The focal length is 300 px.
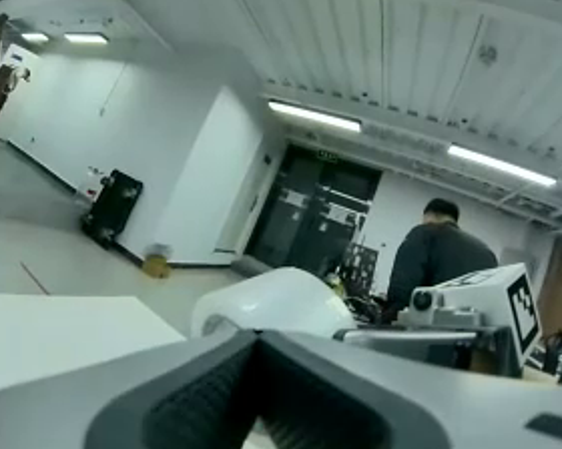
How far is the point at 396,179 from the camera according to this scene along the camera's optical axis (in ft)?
9.242

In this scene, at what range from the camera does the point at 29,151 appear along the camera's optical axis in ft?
8.736

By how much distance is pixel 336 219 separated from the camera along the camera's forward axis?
2927mm

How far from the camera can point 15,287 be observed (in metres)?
1.160

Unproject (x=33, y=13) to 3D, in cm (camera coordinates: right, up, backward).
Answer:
(-261.8, 218.2, -211.9)

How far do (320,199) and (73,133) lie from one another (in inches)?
100.46

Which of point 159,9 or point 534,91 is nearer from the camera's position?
point 534,91

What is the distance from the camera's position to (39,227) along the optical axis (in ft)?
6.185

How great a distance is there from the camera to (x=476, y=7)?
2.868 ft

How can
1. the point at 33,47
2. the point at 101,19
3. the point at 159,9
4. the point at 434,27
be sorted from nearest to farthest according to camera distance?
1. the point at 434,27
2. the point at 159,9
3. the point at 101,19
4. the point at 33,47

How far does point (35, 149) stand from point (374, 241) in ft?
12.092

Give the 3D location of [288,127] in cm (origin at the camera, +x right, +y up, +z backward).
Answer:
(8.0, 100.4, -301.4)

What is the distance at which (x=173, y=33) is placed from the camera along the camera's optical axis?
6.780 feet

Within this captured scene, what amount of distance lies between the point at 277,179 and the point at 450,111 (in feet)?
5.785

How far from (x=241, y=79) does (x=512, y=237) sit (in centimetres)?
285.9

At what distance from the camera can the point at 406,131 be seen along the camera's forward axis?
6.858ft

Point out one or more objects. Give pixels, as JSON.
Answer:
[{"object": "held roll", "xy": [273, 299]}]

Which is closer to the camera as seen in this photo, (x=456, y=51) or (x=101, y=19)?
(x=456, y=51)
